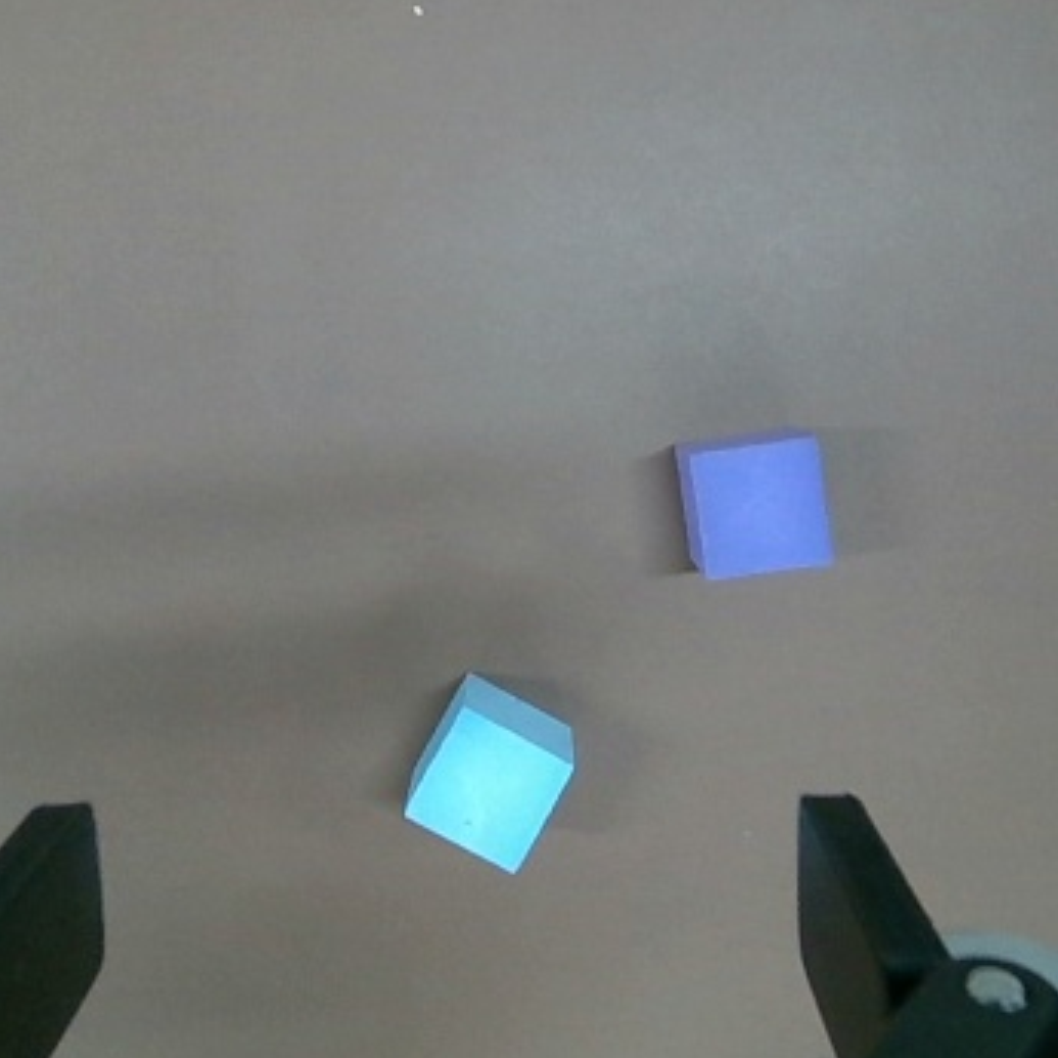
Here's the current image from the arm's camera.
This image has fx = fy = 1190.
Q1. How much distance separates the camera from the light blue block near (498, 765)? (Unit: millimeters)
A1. approx. 553 mm

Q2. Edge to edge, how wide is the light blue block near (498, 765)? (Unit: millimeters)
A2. approx. 66 mm

